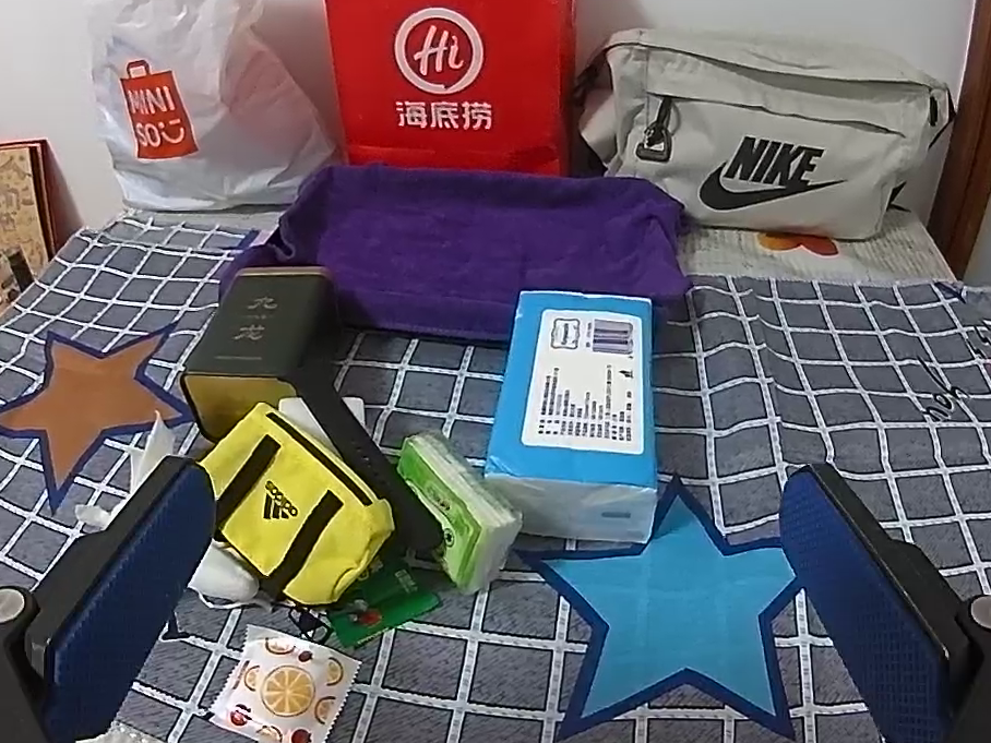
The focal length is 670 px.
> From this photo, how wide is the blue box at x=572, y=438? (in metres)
0.086
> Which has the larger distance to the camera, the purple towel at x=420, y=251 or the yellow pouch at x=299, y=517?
purple towel
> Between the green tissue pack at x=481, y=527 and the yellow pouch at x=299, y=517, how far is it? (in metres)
0.092
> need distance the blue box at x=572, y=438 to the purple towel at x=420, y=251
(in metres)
0.299
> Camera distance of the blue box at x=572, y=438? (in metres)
0.347
